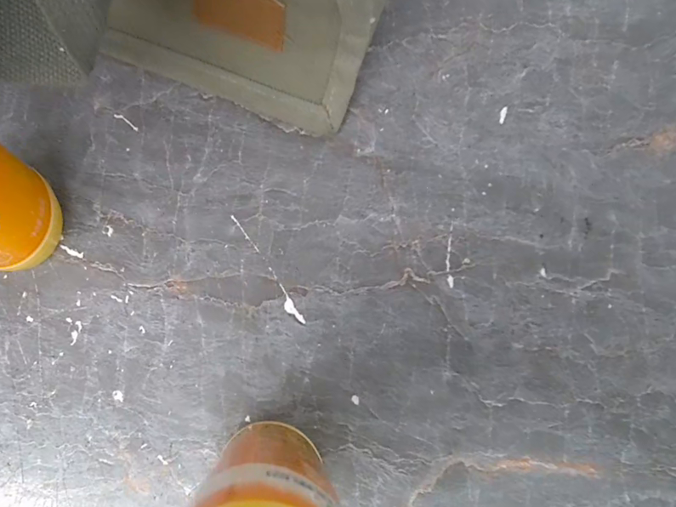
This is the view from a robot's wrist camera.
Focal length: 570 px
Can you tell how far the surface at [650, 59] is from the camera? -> 35.1 centimetres.
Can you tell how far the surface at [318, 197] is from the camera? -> 31.8 centimetres.
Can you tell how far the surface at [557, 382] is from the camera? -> 31.3 centimetres.
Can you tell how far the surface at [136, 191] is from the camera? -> 30.7 centimetres.
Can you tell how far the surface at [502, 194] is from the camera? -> 32.9 centimetres.
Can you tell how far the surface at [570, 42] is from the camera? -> 34.8 centimetres.
